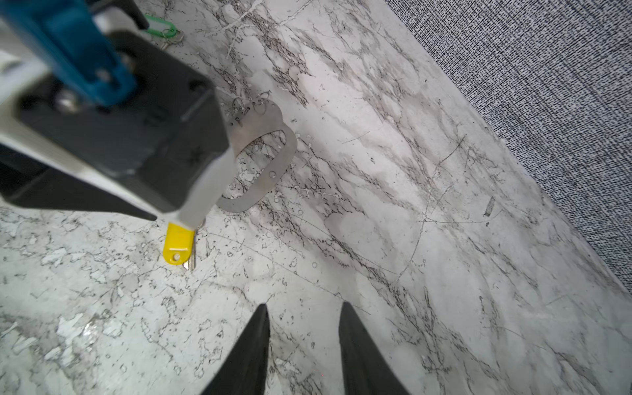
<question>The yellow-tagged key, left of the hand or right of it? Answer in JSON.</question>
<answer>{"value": "left"}</answer>
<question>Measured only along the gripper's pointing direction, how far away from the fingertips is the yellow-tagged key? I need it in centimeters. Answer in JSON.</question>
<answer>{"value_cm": 9.4}</answer>
